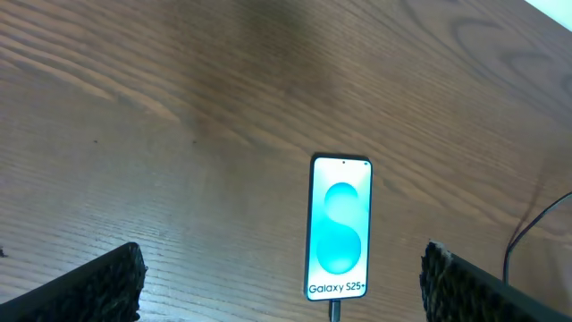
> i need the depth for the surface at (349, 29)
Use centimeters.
~34.5 centimeters
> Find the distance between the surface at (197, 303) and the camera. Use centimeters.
~28.1 centimeters
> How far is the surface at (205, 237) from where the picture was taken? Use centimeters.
~28.6 centimeters
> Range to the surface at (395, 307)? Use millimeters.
~350 millimeters
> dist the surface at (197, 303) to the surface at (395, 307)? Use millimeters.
~233 millimeters
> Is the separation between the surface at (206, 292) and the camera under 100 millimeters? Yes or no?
No
